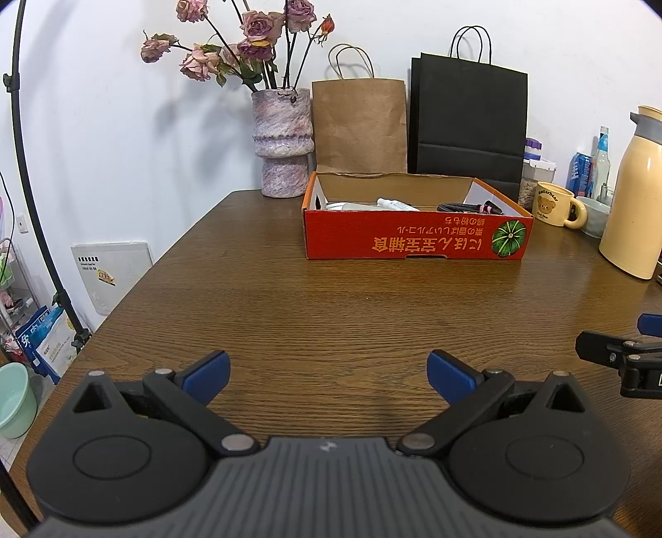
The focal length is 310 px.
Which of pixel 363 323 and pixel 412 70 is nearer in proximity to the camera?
pixel 363 323

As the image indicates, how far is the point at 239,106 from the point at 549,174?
78.4cm

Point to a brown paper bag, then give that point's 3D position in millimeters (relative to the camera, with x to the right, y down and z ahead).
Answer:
[358,124], at (65, -332, 619)

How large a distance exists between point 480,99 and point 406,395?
610 mm

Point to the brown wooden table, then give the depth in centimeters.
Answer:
(331, 310), 32.3 centimeters

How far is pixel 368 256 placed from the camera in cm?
41.3

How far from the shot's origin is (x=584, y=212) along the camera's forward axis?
487 millimetres

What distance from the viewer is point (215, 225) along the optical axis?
542 mm

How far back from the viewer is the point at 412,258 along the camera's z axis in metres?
0.41

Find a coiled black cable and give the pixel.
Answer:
(467, 206)

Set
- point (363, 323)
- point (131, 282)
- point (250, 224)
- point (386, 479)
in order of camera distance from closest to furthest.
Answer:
point (386, 479) < point (363, 323) < point (250, 224) < point (131, 282)

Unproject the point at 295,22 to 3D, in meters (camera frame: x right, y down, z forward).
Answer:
(-0.061, -0.454, 0.415)

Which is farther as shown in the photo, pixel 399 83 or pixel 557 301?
pixel 399 83

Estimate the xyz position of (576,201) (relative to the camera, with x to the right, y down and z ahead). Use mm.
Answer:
(543, -163, 502)

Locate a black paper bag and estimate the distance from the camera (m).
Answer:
[470, 124], 0.549 m

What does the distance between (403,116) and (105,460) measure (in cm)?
72.0

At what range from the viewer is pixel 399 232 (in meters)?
0.39

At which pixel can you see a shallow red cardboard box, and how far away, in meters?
(416,237), 0.395 meters

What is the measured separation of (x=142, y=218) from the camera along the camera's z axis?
84.0 centimetres

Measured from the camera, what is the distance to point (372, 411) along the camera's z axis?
21.4 centimetres

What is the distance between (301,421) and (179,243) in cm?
39.8

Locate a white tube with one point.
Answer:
[396, 203]

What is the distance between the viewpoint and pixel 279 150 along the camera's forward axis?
23.53 inches
